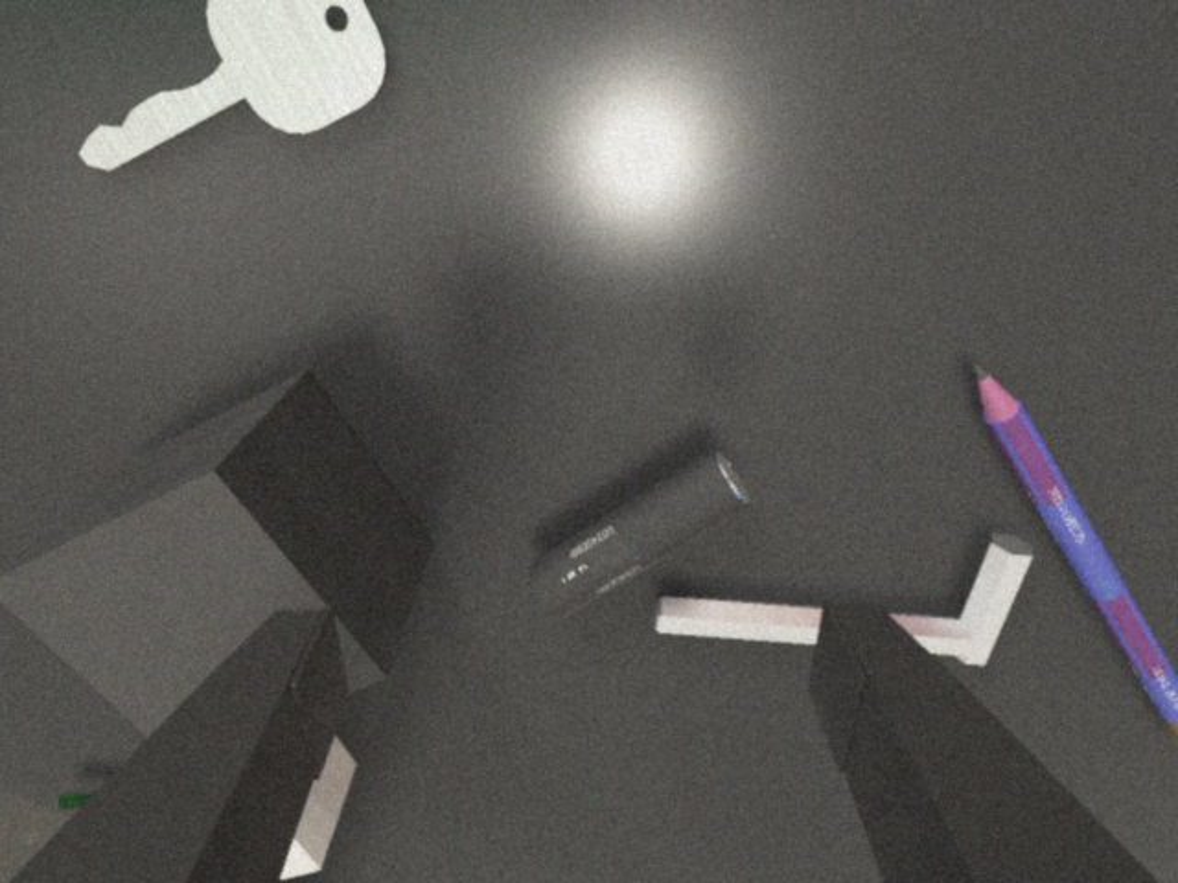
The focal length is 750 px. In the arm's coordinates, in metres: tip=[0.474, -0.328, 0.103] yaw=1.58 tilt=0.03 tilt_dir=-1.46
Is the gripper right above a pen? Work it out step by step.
Pen: pixel (1079, 543)
Spot straight below the gripper: (585, 455)
Offset right in the picture ≈ 0.108 m
Offset up in the picture ≈ -0.017 m
Picture right, in the arm's axes = (cos(yaw), sin(yaw)) = (cos(1.58), sin(1.58)) = (-0.009, 1.000)
Picture up, in the arm's axes = (-sin(yaw), cos(yaw)) = (-1.000, -0.009)
Move = offset right × picture right + offset up × picture up = 0.108 × (-0.009, 1.000) + (-0.017) × (-1.000, -0.009) = (0.016, 0.108) m
New position = tip + move = (0.474, -0.328) + (0.016, 0.108) = (0.490, -0.220) m
Length of the move = √(0.016² + 0.108²) = 0.109 m
Lined up (within 0.02 m)? 0.109 ≥ 0.02, so no
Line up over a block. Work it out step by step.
Block: pixel (225, 552)
Spot straight below the gripper: (585, 455)
Offset right in the picture ≈ -0.058 m
Offset up in the picture ≈ 0.006 m (measured in the arm's xy plane; from this camera angle, the point appears below the landing spot)
Picture right, in the arm's axes = (cos(yaw), sin(yaw)) = (cos(1.58), sin(1.58)) = (-0.009, 1.000)
Picture up, in the arm's axes = (-sin(yaw), cos(yaw)) = (-1.000, -0.009)
Move = offset right × picture right + offset up × picture up = -0.058 × (-0.009, 1.000) + 0.006 × (-1.000, -0.009) = (-0.005, -0.058) m
New position = tip + move = (0.474, -0.328) + (-0.005, -0.058) = (0.469, -0.386) m
Length of the move = √((-0.005)² + (-0.058)²) = 0.058 m
Lined up to begin with (within 0.02 m)? 0.058 ≥ 0.02, so no
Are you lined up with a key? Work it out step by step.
Key: pixel (265, 72)
Spot straight below the gripper: (585, 455)
Offset right in the picture ≈ -0.053 m
Offset up in the picture ≈ 0.075 m
Picture right, in the arm's axes = (cos(yaw), sin(yaw)) = (cos(1.58), sin(1.58)) = (-0.009, 1.000)
Picture up, in the arm's axes = (-sin(yaw), cos(yaw)) = (-1.000, -0.009)
Move = offset right × picture right + offset up × picture up = -0.053 × (-0.009, 1.000) + 0.075 × (-1.000, -0.009) = (-0.075, -0.054) m
New position = tip + move = (0.474, -0.328) + (-0.075, -0.054) = (0.399, -0.382) m
Length of the move = √((-0.075)² + (-0.054)²) = 0.092 m
Lined up (within 0.02 m)? 0.092 ≥ 0.02, so no
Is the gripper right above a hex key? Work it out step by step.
Hex key: pixel (803, 619)
Spot straight below the gripper: (585, 455)
Offset right in the picture ≈ 0.052 m
Offset up in the picture ≈ -0.039 m
Picture right, in the arm's axes = (cos(yaw), sin(yaw)) = (cos(1.58), sin(1.58)) = (-0.009, 1.000)
Picture up, in the arm's axes = (-sin(yaw), cos(yaw)) = (-1.000, -0.009)
Move = offset right × picture right + offset up × picture up = 0.052 × (-0.009, 1.000) + (-0.039) × (-1.000, -0.009) = (0.039, 0.052) m
New position = tip + move = (0.474, -0.328) + (0.039, 0.052) = (0.513, -0.276) m
Length of the move = √(0.039² + 0.052²) = 0.065 m
Lined up (within 0.02 m)? 0.065 ≥ 0.02, so no
